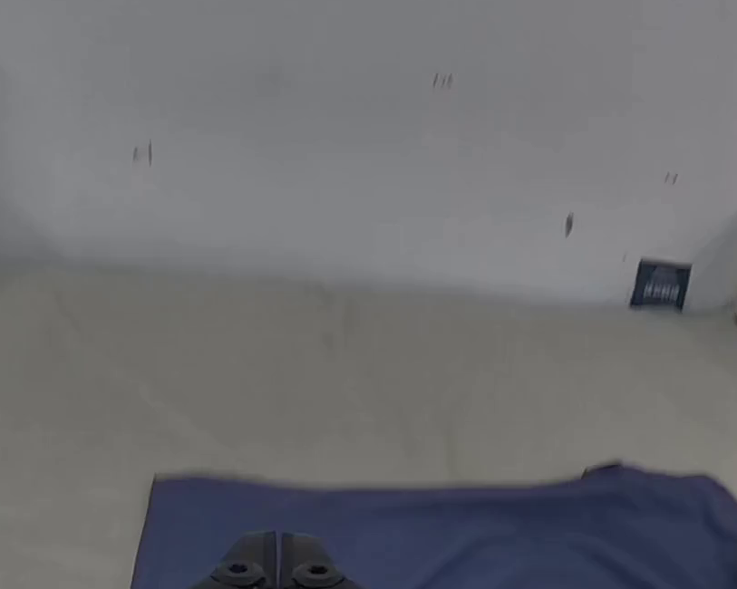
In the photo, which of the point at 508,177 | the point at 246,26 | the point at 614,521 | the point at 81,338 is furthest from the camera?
the point at 508,177

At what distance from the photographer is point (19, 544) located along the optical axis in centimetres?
33.5

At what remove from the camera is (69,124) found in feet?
3.279

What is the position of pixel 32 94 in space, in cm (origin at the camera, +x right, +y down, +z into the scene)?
(-76.2, -47.9, 96.6)

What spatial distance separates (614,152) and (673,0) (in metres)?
0.429

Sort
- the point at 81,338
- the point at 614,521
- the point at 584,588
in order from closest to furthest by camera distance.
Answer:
the point at 584,588 → the point at 614,521 → the point at 81,338

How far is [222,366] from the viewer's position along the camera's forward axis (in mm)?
681

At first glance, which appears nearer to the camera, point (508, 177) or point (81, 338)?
point (81, 338)

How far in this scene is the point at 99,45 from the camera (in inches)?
37.34

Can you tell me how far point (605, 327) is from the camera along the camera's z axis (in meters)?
1.017

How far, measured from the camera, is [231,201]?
109.0 cm

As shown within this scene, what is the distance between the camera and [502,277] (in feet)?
3.911

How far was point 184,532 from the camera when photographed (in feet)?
1.301

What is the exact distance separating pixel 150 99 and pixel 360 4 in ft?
1.617

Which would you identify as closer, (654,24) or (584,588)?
(584,588)

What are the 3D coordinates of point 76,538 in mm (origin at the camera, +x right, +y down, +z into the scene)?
(-243, 212, 360)

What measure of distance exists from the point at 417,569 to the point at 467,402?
30.3 centimetres

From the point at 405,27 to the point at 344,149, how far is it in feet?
0.966

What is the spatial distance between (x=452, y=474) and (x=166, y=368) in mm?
392

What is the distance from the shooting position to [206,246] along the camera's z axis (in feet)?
3.667

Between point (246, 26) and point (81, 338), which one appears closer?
point (81, 338)

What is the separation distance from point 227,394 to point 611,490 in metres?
0.458

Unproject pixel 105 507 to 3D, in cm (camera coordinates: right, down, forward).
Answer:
(-23.4, 19.7, 40.1)
